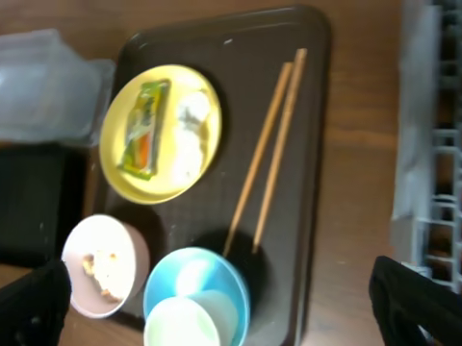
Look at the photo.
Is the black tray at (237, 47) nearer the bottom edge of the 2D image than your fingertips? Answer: No.
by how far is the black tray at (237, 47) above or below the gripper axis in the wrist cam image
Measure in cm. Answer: Up 5.0 cm.
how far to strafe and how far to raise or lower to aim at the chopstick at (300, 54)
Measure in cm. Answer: Right 9.7 cm / up 4.6 cm.
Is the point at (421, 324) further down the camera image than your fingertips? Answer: Yes.
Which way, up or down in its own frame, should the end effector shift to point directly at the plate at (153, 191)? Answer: Down.
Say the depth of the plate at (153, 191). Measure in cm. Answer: 40.9 cm.
